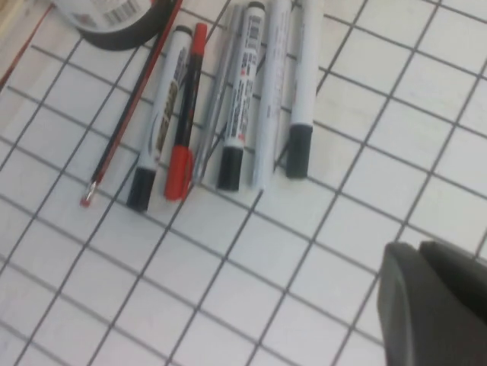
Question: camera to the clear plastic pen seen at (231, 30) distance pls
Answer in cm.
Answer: 36 centimetres

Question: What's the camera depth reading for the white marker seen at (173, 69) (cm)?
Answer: 35 centimetres

